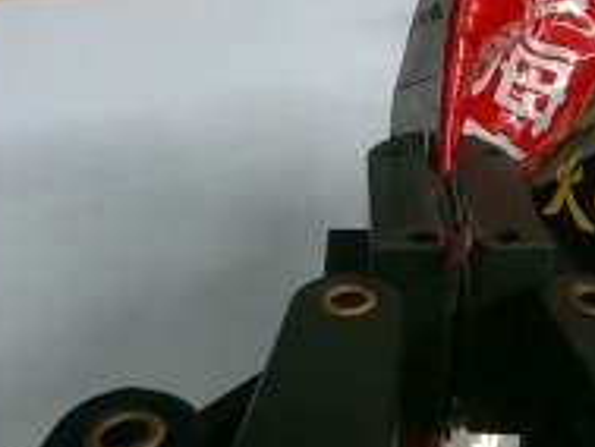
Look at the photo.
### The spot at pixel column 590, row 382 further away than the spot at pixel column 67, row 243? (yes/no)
No.

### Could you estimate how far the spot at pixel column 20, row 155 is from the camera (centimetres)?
26.2 centimetres.

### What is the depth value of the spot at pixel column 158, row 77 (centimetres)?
31.0 centimetres.

